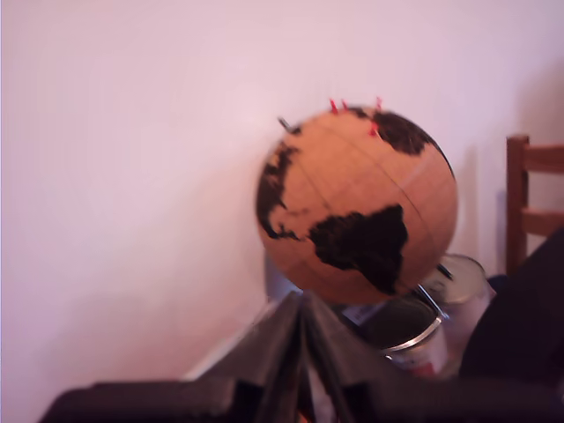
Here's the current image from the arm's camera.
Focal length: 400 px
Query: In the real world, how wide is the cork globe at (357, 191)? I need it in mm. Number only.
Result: 225
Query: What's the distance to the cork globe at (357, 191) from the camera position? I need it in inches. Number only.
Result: 15.5
